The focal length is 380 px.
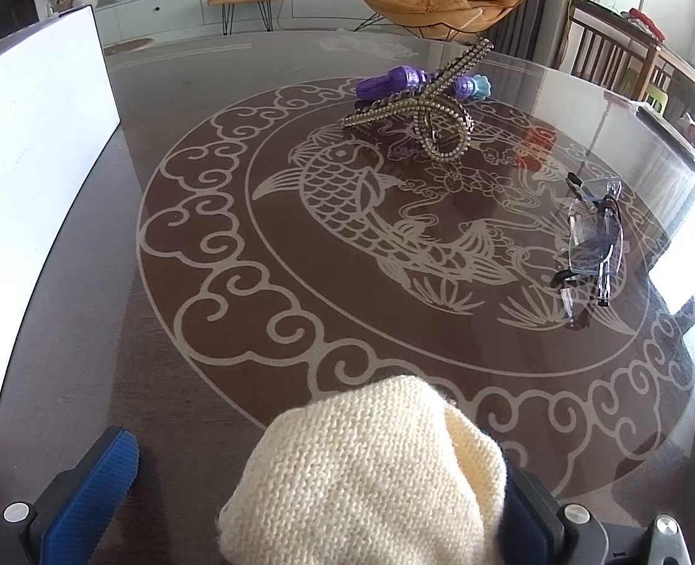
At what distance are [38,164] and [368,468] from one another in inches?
7.76

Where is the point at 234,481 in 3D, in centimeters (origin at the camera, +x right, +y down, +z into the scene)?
(-3.2, 5.9, 9.8)

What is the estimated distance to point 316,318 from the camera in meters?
0.138

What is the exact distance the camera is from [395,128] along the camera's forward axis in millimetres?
239

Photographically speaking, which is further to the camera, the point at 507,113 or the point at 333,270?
the point at 507,113

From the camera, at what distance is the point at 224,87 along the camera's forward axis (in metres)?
0.272

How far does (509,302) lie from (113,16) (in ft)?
9.640

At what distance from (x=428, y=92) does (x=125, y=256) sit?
176 mm

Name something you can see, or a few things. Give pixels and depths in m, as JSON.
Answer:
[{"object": "cream knit hat", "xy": [369, 519], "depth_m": 0.066}, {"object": "counter", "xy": [192, 389], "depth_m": 0.115}]

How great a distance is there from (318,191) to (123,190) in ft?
0.354

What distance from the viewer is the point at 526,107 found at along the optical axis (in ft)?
1.025

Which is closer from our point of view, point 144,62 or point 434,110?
point 434,110

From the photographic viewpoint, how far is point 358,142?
0.221 meters

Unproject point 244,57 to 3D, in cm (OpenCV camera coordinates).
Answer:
(-9.5, -23.2, 33.0)

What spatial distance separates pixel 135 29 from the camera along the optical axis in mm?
1892

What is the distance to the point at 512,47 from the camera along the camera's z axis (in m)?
1.978

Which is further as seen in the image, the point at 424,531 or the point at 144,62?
the point at 144,62

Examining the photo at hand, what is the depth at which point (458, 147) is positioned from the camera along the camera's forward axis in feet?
0.665
